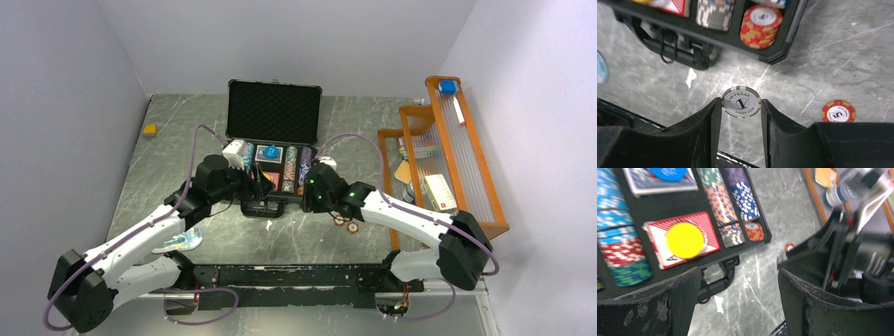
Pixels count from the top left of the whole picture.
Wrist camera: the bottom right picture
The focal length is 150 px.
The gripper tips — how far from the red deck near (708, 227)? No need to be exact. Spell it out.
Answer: One hundred twenty-three millimetres.
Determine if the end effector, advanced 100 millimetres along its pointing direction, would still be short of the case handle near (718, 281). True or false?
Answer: False.
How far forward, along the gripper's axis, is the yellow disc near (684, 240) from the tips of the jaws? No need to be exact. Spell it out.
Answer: Sixty-three millimetres.
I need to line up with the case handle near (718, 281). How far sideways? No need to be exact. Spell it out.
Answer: Forty-four millimetres to the left.
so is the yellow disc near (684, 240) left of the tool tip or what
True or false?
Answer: True.
